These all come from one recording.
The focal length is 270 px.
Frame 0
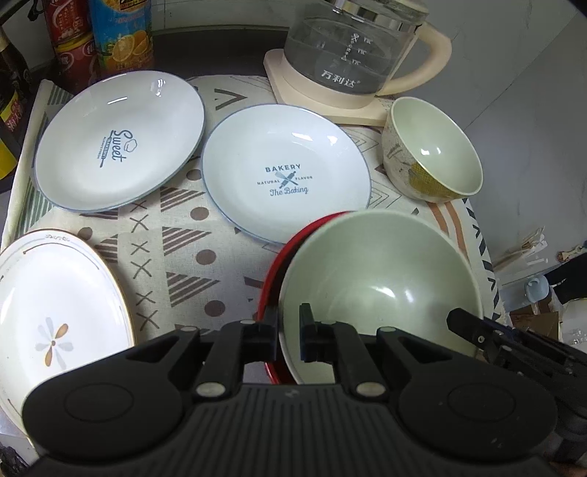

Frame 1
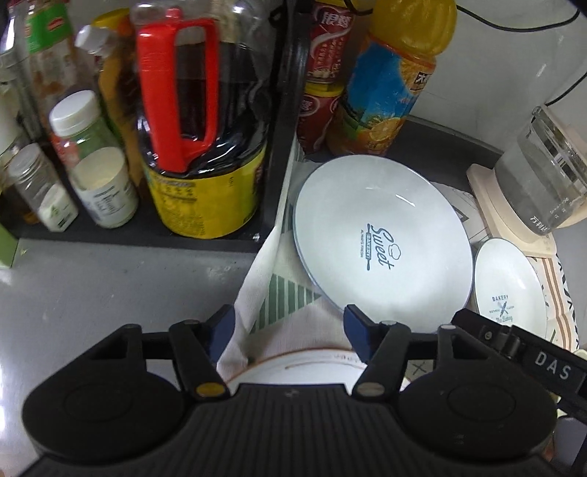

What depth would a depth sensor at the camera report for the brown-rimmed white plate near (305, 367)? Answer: 189 millimeters from the camera.
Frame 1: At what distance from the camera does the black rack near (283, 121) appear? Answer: It's about 126 millimeters away.
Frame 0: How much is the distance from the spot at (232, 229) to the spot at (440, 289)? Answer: The distance is about 192 millimeters.
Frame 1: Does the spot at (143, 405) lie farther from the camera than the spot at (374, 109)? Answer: No.
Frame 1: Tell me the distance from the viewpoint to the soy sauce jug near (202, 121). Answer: The camera is 148 millimeters from the soy sauce jug near (202, 121).
